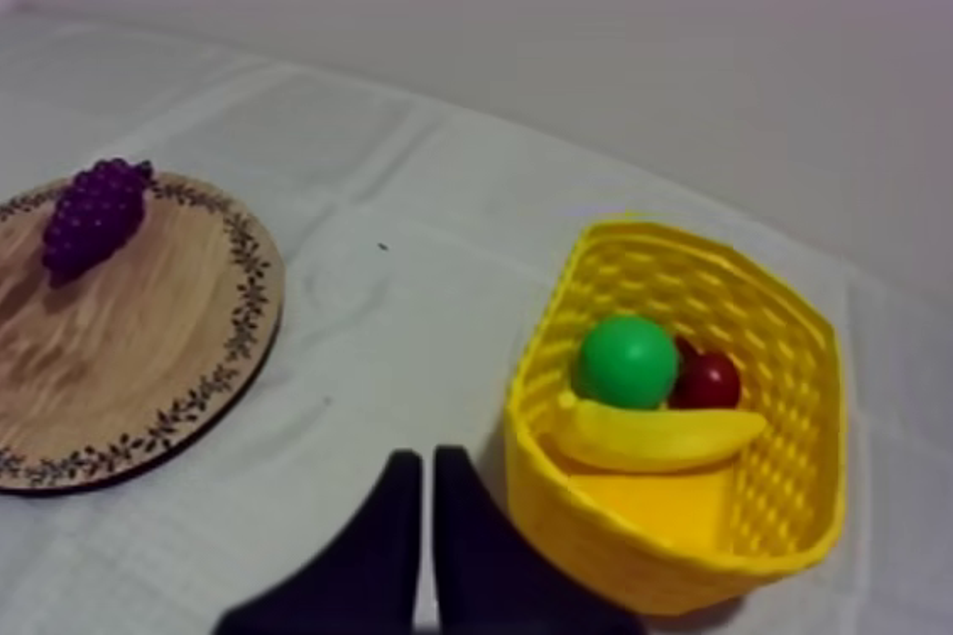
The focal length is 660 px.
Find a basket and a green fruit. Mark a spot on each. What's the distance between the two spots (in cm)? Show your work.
Basket: pixel (663, 237), depth ≈ 40.5 cm
Green fruit: pixel (622, 362), depth ≈ 39.6 cm
Gap across the image ≈ 8.5 cm
Depth gap = 40.5 − 39.6 = 0.9 cm
Total distance = √(gap across the image² + depth gap²) = √(8.5² + 0.9²) = 8.5 cm
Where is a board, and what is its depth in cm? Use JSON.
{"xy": [56, 363], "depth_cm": 37.7}
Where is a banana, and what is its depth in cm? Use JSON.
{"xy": [654, 438], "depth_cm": 38.0}
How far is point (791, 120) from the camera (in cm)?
56.6
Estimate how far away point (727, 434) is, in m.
0.379
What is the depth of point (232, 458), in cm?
35.9
